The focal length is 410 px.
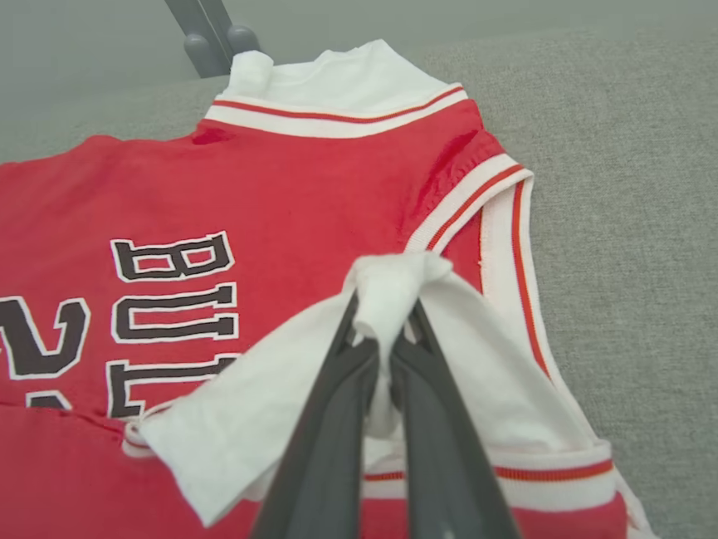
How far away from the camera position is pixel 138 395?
6.94 inches

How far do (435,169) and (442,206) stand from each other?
2.3 centimetres

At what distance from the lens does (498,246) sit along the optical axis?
0.184m

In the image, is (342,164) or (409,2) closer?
(342,164)

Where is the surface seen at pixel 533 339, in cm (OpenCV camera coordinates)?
(6.8, 2.7, 15.9)

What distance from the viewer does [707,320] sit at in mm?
158

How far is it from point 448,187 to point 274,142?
0.107 meters

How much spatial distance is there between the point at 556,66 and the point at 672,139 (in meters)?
0.084

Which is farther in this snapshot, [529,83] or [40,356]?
[529,83]

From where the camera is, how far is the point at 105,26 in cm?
56.9

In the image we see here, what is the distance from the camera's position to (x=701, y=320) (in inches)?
6.21

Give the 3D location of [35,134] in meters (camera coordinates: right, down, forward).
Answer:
(-0.241, -0.101, 0.298)

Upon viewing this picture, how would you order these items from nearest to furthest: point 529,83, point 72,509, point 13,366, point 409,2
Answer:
point 72,509 < point 13,366 < point 529,83 < point 409,2

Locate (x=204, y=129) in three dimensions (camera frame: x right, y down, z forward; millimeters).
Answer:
(-95, -86, 248)

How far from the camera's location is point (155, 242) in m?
0.217

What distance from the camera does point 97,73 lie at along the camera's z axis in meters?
0.635

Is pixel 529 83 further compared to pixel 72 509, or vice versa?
pixel 529 83

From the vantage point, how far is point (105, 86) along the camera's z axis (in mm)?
650

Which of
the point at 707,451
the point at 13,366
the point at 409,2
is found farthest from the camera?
the point at 409,2

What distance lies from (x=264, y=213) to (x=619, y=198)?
175 millimetres

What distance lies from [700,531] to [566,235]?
0.117m

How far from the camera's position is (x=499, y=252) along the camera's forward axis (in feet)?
0.599

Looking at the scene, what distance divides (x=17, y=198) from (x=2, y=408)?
5.68 inches
